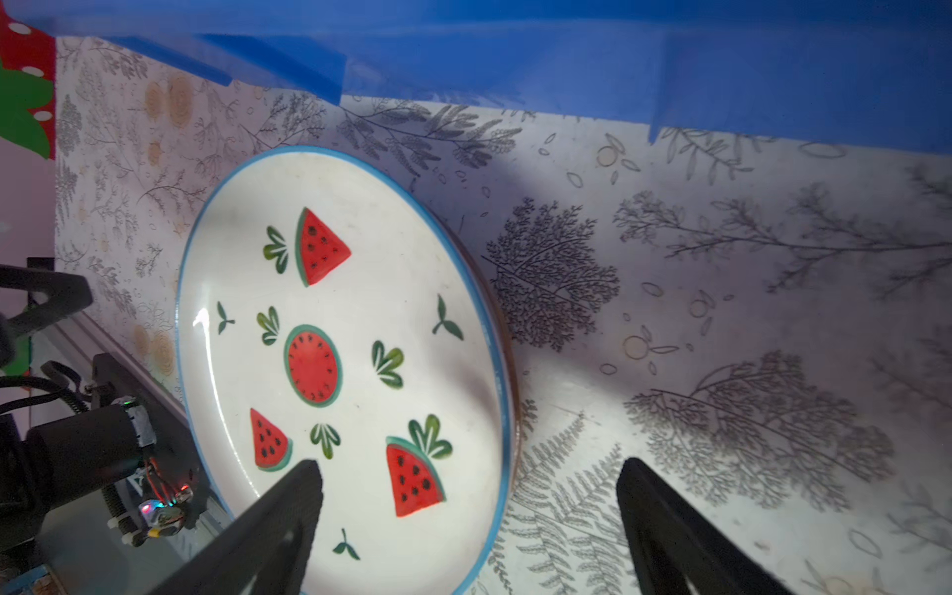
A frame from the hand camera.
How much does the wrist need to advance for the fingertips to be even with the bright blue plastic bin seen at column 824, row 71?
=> 0.016 m
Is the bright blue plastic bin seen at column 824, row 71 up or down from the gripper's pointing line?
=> up
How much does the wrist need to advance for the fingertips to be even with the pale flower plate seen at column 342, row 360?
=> 0.068 m
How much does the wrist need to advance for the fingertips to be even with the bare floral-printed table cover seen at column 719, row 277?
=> 0.048 m
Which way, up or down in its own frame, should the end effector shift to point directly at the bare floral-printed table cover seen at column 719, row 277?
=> up
